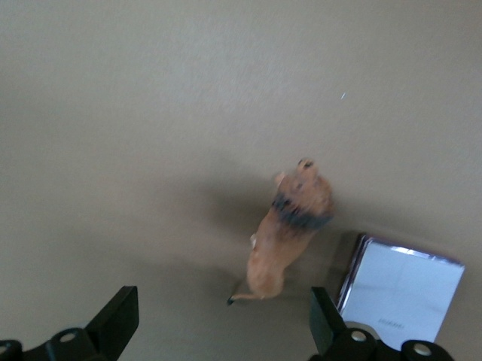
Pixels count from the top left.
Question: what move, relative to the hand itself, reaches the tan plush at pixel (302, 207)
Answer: Right 4.1 centimetres / up 5.1 centimetres / back 0.8 centimetres

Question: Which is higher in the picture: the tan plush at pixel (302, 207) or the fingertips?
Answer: The tan plush at pixel (302, 207)

